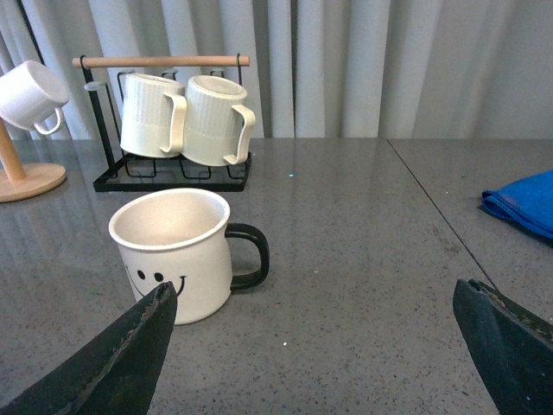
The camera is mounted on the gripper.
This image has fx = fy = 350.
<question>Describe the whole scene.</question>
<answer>Several pale mugs are on and around a grey speckled tabletop, one standing in front with a smiling face and others held on a rack and a wooden stand behind it. A bit of blue cloth lies at the right, and a pale curtain hangs in the background. Two dark gripper fingers reach in from the bottom corners.</answer>
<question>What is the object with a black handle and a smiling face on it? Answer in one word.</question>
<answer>Mug</answer>
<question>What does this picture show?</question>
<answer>It shows a robot gripper's view of a table with a smiley-faced mug, more mugs on a rack and stand, and a blue cloth.</answer>
<question>As seen in the photo, which lies farther from the camera: the blue cloth at (527, 203) or the spot at (323, 105)?</question>
<answer>The more distant is the spot at (323, 105).</answer>
<question>i need the depth for the spot at (447, 25)
(in m)</question>
<answer>Roughly 0.615 meters from the viewpoint.</answer>
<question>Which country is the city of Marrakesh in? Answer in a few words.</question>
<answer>Morocco</answer>
